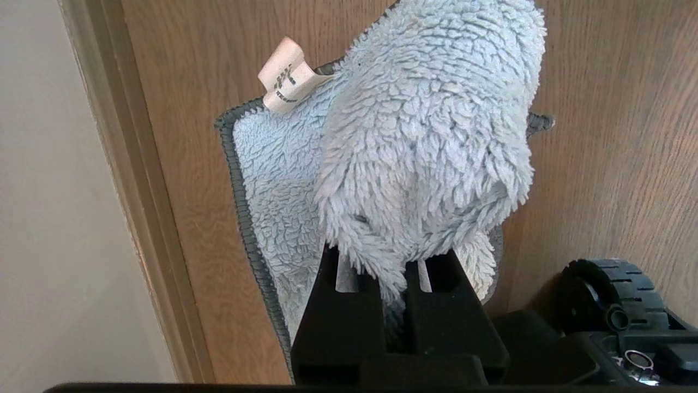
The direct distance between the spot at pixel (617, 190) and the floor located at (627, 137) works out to 3.0 in.
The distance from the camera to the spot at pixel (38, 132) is 12.0 in.
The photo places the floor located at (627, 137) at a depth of 17.9 in.
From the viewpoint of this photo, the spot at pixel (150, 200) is 17.5 in away.
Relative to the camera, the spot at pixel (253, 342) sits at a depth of 23.7 in.
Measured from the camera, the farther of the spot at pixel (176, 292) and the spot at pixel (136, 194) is the spot at pixel (176, 292).
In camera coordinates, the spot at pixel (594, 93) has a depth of 17.0 in.
